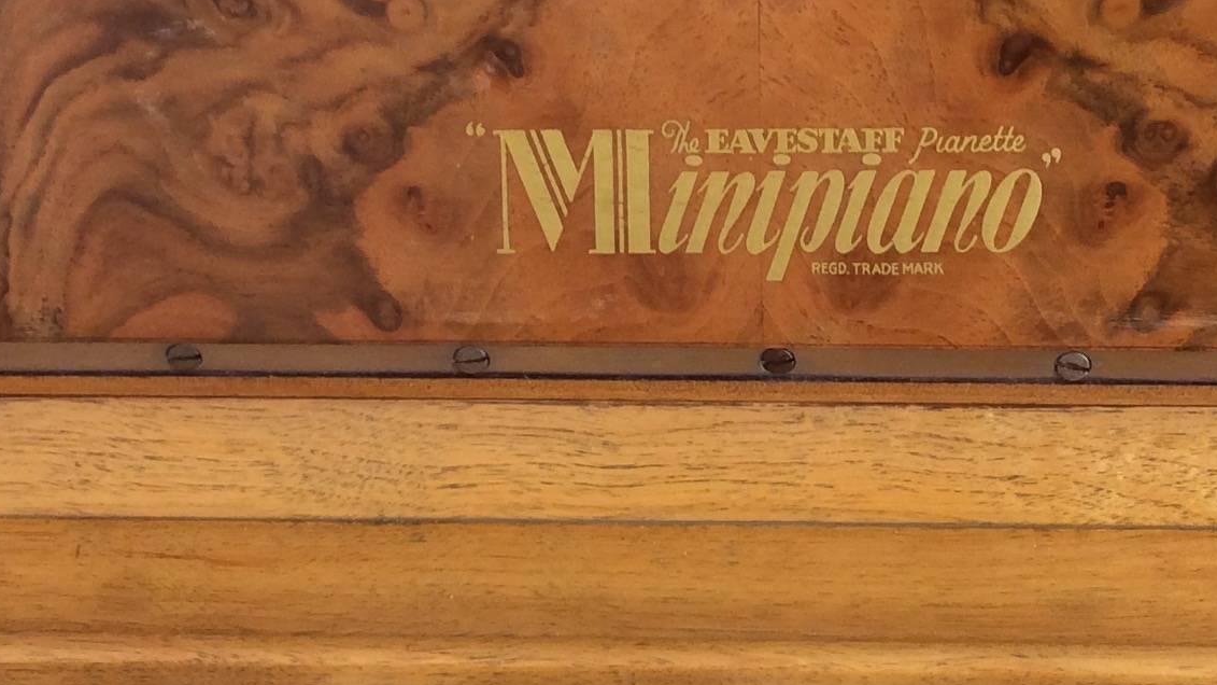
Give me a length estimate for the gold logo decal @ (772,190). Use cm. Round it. Approx. 9 cm.
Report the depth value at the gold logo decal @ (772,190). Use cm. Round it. Approx. 44 cm.
